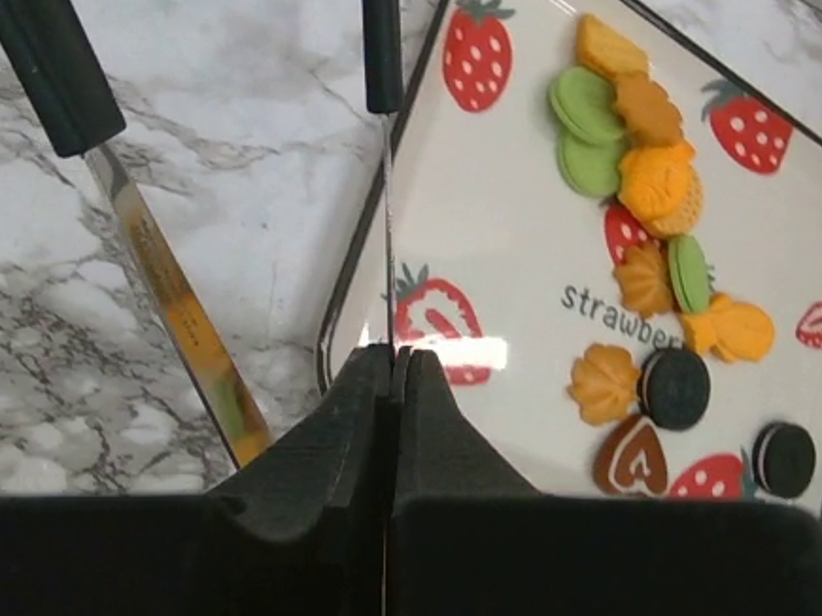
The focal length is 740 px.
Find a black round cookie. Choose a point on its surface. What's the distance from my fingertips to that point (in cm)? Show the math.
Where the fingertips would meet: at (397, 365), depth ≈ 14.9 cm
Black round cookie: at (675, 380), depth ≈ 40.1 cm
Ahead = object depth - fingertip depth = 40.1 - 14.9 = 25.2 cm
Right of the fingertips ≈ 13.9 cm
Down from the fingertips ≈ 4.0 cm
Distance = sqrt(ahead^2 + right^2 + down^2) = sqrt(25.2^2 + 13.9^2 + 4.0^2) = 29.1 cm
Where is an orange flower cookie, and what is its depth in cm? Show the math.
Pixel: (603, 384)
Edges: (602, 344), (602, 424)
Span in pixels = 424 - 344 = 80 px
Real span ≈ 4.1 cm
Distance = focal length * real span / span in pixels = 740 * 4.1 / 80 = 37.9 cm
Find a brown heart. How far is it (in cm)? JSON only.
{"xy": [628, 465], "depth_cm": 38.3}
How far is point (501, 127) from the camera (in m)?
0.37
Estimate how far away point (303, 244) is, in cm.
32.1
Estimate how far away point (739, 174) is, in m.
0.45
